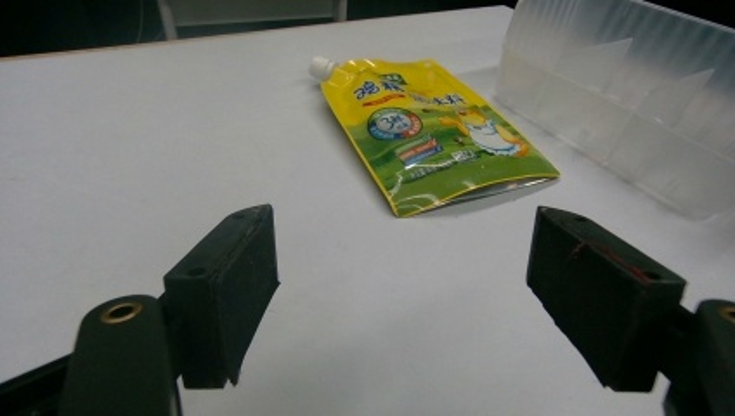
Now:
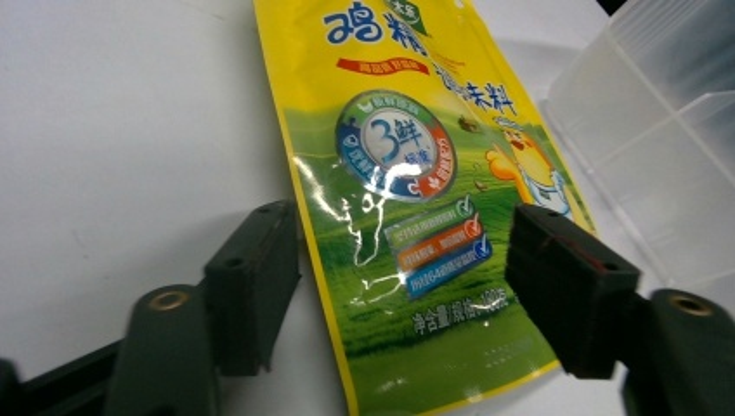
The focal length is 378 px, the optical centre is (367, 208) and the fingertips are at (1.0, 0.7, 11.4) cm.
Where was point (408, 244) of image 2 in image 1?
[402, 152]
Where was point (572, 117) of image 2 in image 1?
[509, 97]
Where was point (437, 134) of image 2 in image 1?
[411, 116]
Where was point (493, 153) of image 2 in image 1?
[442, 117]
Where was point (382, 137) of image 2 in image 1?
[386, 123]
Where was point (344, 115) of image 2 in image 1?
[369, 121]
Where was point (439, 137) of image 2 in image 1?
[412, 117]
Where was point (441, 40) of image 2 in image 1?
[416, 84]
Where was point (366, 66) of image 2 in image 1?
[374, 102]
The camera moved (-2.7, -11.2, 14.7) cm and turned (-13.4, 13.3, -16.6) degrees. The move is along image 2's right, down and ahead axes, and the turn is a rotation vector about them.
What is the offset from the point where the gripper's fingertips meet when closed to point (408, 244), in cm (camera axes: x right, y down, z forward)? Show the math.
In image 1: (402, 152)
Lens distortion: small
Without the rotation = (402, 152) rotated by (13.4, -13.3, 16.6) degrees = (343, 58)
Shift in y = 58 - 244 = -186 px
Pixels from centre = 58 - 208 = -150 px
Depth = (focal length * move down - pixels from centre * move ahead) / shift = (378 * (-11.2) - (-150) * 14.7) / (-186) = (-4233.6 - (-2205)) / (-186) = -2028.6 / (-186) = 10.9 cm
Right of the camera = (x - centre x) * depth / focal length = (408 - 367) * 10.9 / 378 = 1.2 cm
Down from the camera = (y - centre y) * depth / focal length = (244 - 208) * 10.9 / 378 = 1.0 cm
From the fingertips = (right, down, depth) - fingertips = (1.2, 1.0, 10.9) - (1.0, 0.7, 11.4) = (0.2, 0.3, -0.5) cm
Between the fingers? yes
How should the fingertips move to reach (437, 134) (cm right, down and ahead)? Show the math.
In image 1: (411, 116)
Lens distortion: small
Without the rotation = (411, 116) rotated by (13.4, -13.3, 16.6) degrees = (364, 22)
Shift in y = 22 - 134 = -112 px
Pixels from centre = 22 - 208 = -186 px
Depth = (focal length * move down - pixels from centre * move ahead) / shift = (378 * (-11.2) - (-186) * 14.7) / (-112) = (-4233.6 - (-2734.2)) / (-112) = -1499.4 / (-112) = 13.4 cm
Right of the camera = (x - centre x) * depth / focal length = (437 - 367) * 13.4 / 378 = 2.5 cm
Down from the camera = (y - centre y) * depth / focal length = (134 - 208) * 13.4 / 378 = -2.6 cm
From the fingertips = (right, down, depth) - fingertips = (2.5, -2.6, 13.4) - (1.0, 0.7, 11.4) = (1.5, -3.3, 2.0) cm
Between the fingers? no
